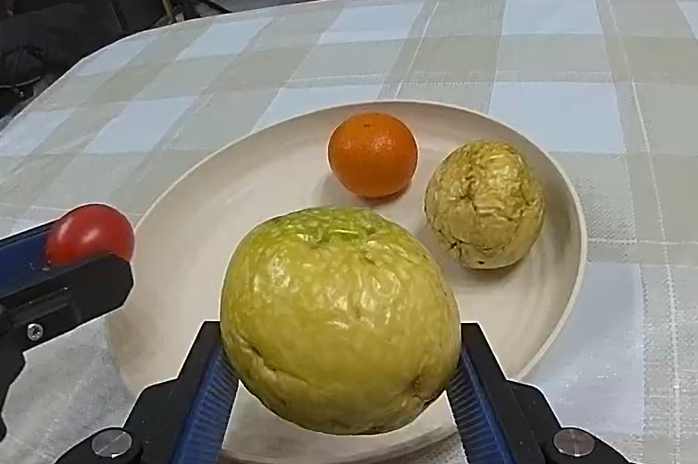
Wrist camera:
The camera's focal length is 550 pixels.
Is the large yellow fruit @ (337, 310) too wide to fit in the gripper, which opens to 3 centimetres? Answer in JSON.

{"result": true}

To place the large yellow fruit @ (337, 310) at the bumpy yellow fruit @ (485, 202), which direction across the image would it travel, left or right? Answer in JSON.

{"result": "right"}

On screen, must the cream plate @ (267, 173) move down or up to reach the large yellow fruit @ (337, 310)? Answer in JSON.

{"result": "down"}

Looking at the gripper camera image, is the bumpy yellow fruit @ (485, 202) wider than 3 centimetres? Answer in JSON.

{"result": true}

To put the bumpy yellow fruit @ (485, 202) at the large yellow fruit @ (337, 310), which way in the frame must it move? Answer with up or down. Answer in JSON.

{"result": "down"}

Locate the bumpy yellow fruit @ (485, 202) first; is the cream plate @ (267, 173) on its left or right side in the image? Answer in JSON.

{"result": "left"}

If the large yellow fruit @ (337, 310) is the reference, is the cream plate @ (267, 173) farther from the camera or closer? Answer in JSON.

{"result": "farther"}

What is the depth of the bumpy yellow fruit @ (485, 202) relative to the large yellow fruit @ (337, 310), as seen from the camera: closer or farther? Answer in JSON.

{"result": "farther"}

